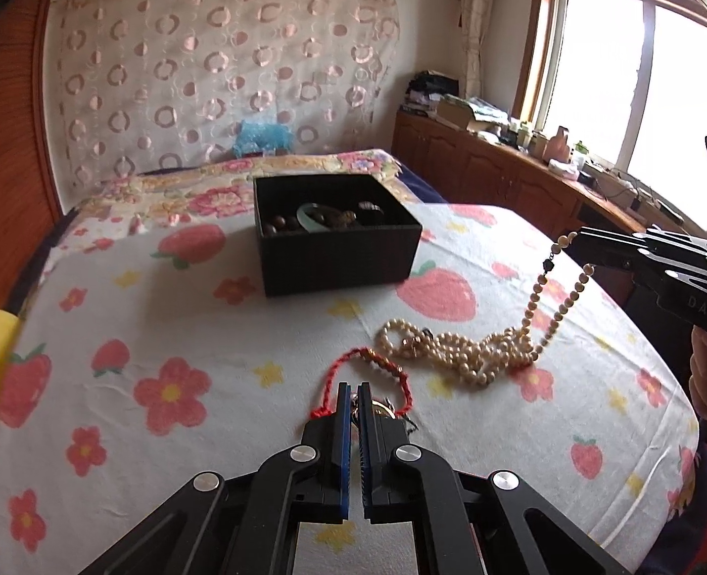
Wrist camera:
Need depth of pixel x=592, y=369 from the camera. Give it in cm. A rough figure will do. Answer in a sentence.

Seen from the camera, pixel x=592, y=369 lies at a depth of 22cm.

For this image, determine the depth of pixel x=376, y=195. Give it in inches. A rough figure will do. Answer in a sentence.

The estimated depth of pixel x=376, y=195 from the camera is 12in.

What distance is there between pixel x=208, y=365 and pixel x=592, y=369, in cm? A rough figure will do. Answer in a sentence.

In the real scene, pixel x=208, y=365 and pixel x=592, y=369 are separated by 32cm, point to point.

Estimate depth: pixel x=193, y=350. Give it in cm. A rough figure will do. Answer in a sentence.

In this image, the depth of pixel x=193, y=350 is roughly 19cm.

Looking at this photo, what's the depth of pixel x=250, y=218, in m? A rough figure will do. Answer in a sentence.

The camera sees pixel x=250, y=218 at a depth of 0.34m.

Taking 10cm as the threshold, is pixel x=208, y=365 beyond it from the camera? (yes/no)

yes

